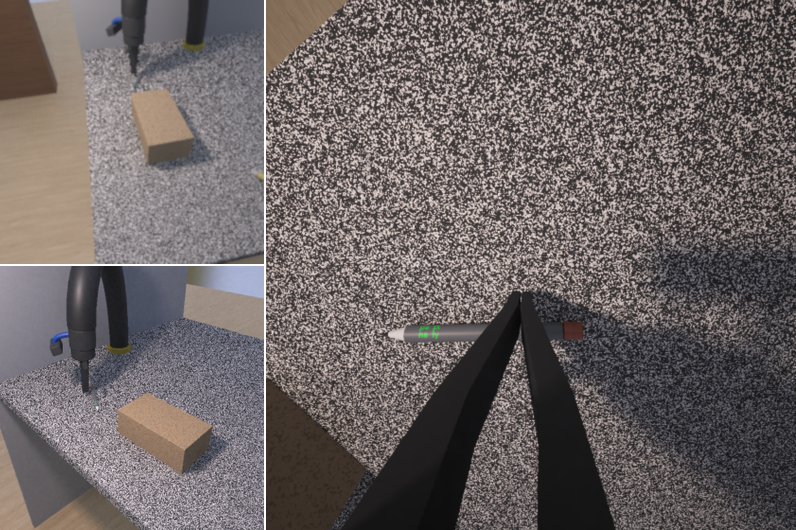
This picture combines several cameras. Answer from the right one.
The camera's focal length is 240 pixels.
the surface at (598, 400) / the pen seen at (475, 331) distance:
0.10 m
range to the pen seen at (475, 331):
0.15 m
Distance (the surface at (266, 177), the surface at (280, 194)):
0.01 m
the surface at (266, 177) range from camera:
0.14 m
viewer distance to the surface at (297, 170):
0.14 m
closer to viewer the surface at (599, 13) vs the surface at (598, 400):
the surface at (599, 13)
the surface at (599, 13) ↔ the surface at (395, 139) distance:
0.12 m
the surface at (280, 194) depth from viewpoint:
0.14 m
